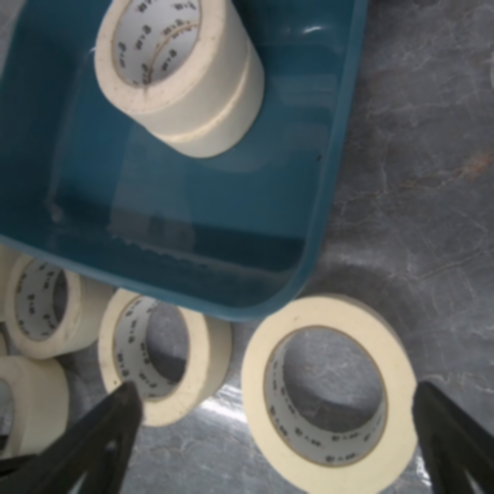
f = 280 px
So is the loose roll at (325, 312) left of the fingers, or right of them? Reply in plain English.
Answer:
Going by the photo, right.
